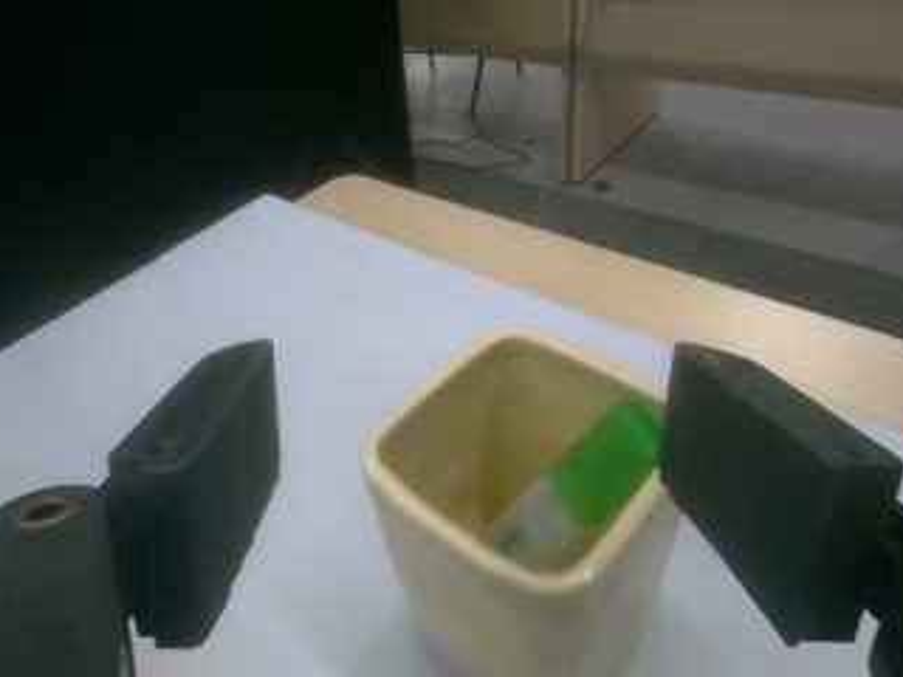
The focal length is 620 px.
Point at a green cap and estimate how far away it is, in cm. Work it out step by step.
Position in the image: (602, 466)
Endpoints: (565, 506), (653, 418)
Size in pixels = √((653 - 565)² + (506 - 418)²) = 124 px
Physical size ≈ 4.2 cm
Distance = focal length × physical size / size in pixels = 620 × 4.2 / 124 = 21.0 cm
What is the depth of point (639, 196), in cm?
172.6
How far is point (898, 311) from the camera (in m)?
1.28
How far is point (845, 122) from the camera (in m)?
1.90
